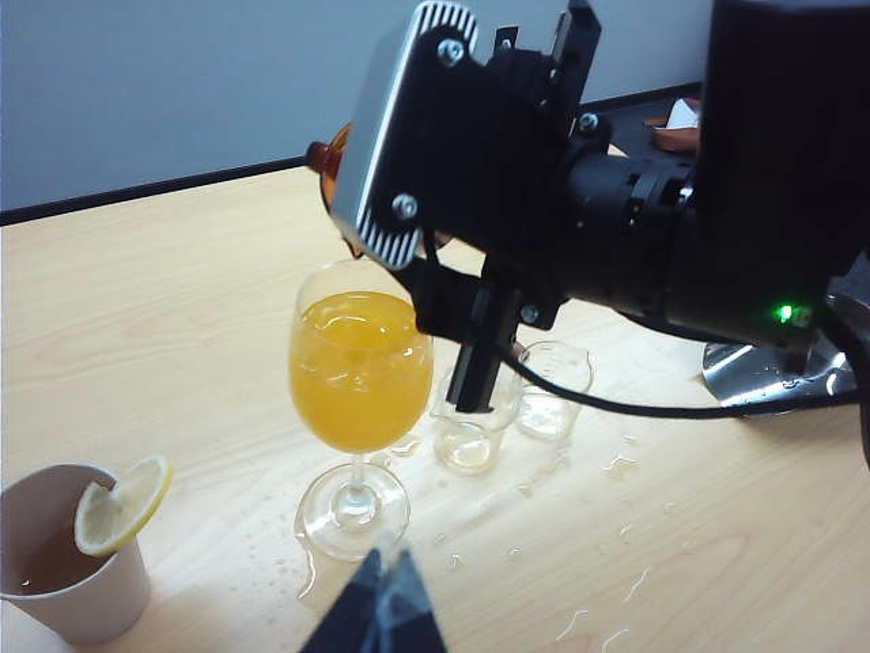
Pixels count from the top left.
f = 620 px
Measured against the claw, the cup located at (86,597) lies left.
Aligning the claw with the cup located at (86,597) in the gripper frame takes 6.7 inches left and 7.4 inches down.
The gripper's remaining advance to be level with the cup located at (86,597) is 5.4 inches.
